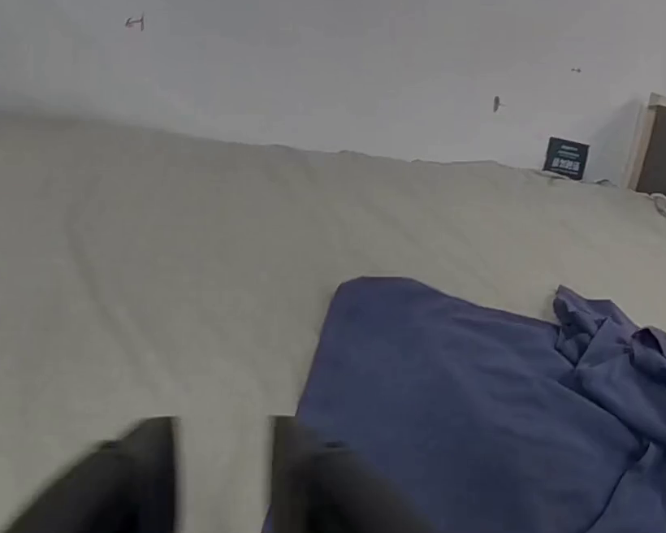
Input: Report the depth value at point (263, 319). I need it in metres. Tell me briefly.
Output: Depth: 0.408 m.
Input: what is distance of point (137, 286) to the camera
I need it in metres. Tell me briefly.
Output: Somewhere near 0.405 m.
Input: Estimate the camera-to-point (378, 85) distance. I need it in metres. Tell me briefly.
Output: The camera is 1.121 m from point (378, 85).
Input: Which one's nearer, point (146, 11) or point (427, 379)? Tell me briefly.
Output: Closer: point (427, 379)
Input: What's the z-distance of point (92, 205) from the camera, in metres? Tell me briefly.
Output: I'd estimate 0.535 m.
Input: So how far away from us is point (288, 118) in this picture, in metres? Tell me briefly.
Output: The depth is 1.109 m.
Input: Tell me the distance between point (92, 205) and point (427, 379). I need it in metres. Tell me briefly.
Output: Best guess: 0.454 m.
